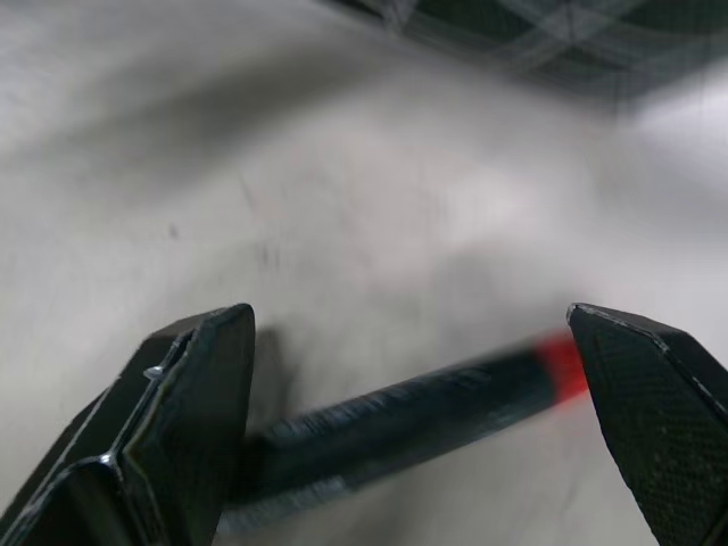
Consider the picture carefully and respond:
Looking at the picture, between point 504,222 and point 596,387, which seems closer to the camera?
point 596,387

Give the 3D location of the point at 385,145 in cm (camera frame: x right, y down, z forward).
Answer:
(0.8, -4.1, 14.3)

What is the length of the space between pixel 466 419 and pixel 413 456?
0.015m

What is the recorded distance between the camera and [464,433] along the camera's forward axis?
0.323ft

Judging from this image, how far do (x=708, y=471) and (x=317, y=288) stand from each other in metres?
0.083

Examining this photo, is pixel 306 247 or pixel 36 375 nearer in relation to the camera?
pixel 36 375

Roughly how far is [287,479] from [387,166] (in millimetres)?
93

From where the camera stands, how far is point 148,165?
122mm

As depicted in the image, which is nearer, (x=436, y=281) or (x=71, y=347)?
(x=71, y=347)

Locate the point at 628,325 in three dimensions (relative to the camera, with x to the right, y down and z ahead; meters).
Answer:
(0.047, 0.009, 0.078)

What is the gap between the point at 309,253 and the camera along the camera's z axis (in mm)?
119

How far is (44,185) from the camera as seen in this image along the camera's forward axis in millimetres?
113

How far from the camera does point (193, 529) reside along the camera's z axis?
64mm

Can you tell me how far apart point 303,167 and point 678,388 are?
0.104 metres

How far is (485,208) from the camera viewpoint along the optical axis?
13.8 centimetres

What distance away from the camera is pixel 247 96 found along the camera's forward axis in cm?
14.1

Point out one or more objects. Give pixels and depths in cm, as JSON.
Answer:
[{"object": "red marker", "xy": [398, 428], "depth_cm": 9.5}]

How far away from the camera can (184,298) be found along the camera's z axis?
0.106 meters
